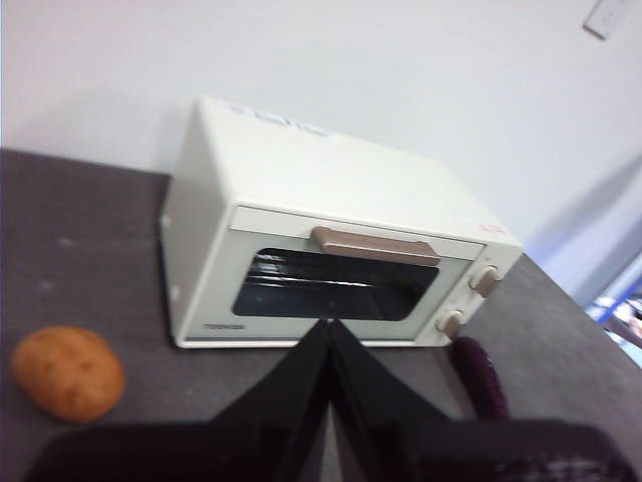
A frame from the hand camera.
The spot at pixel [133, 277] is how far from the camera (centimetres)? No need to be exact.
53 cm
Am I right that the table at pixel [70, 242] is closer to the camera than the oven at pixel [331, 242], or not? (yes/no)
no
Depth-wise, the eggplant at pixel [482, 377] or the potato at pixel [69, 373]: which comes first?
the potato
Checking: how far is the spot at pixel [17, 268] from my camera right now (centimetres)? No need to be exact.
47 cm
